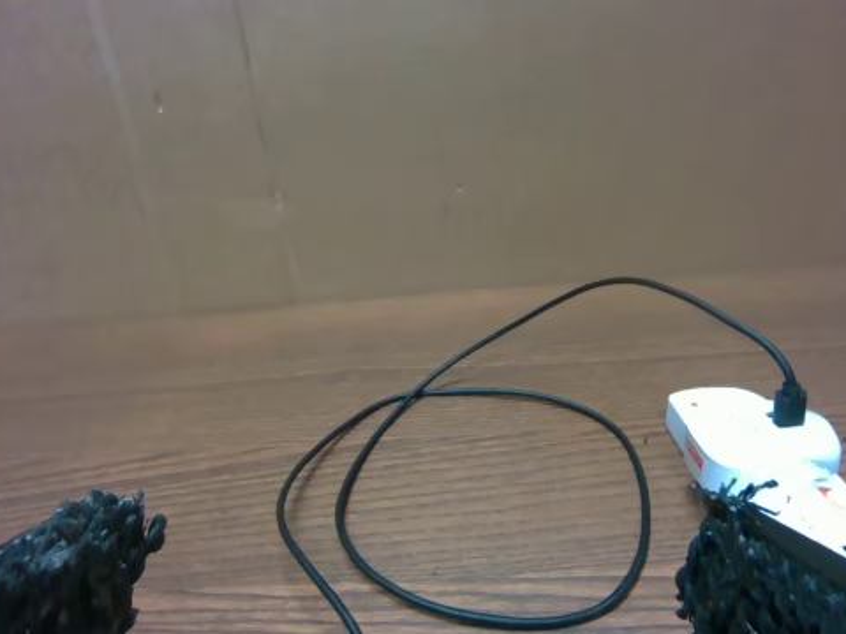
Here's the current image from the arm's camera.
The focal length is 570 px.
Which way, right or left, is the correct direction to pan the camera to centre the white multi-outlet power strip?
right
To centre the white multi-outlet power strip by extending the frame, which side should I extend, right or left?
right
